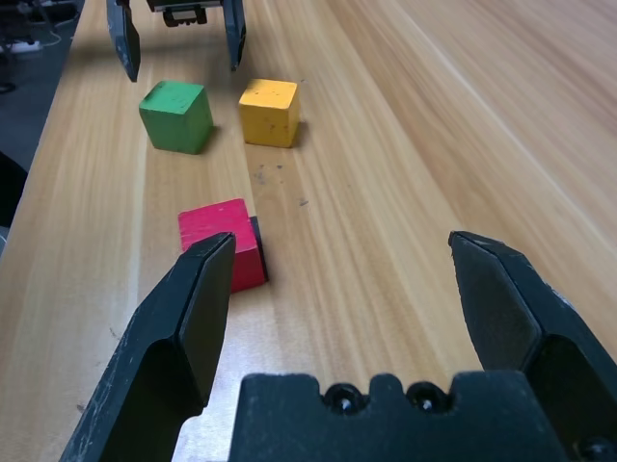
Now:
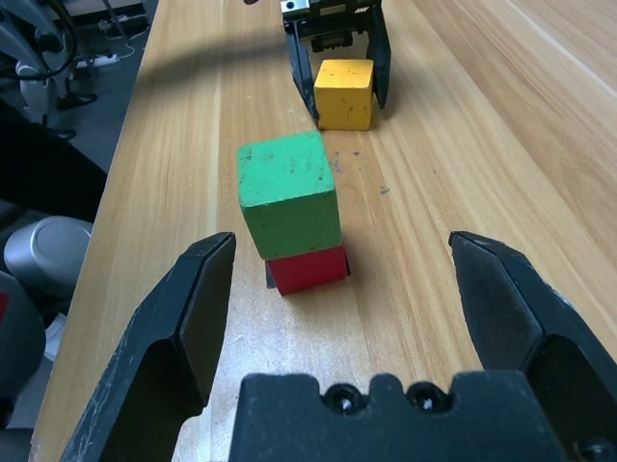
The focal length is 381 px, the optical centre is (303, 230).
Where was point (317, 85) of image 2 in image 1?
[242, 102]
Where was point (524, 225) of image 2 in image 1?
[422, 236]
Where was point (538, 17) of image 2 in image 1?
[445, 50]
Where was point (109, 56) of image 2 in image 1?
[30, 42]
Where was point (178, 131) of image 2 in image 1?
[105, 137]
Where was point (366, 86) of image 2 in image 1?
[287, 107]
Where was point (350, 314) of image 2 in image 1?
[266, 316]
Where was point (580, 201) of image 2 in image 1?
[467, 215]
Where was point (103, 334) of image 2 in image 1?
[18, 344]
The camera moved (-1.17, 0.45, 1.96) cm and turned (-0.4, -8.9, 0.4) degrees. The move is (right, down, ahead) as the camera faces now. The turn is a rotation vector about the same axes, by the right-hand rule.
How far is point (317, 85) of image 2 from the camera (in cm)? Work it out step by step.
In image 1: (242, 102)
Lens distortion: small
With the camera's turn undone = (242, 102) rotated by (0.4, 8.9, -0.4) degrees = (301, 101)
Shift in x = 301 − 317 = -16 px
Pixels from centre = 301 − 303 = -2 px
Depth = (focal length × move right − pixels from centre × move ahead) ÷ shift = (381 × (-1.17) − (-2) × 1.96) ÷ (-16) = (-445.77 − (-3.92)) ÷ (-16) = -441.85 ÷ (-16) = 27.6 cm
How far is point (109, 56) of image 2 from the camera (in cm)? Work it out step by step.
In image 1: (30, 42)
Lens distortion: small
With the camera's turn undone = (30, 42) rotated by (0.4, 8.9, -0.4) degrees = (109, 57)
Shift in y = 57 − 56 = 1 px, too small to triangulate
Estimated depth ≈ 207.0 cm
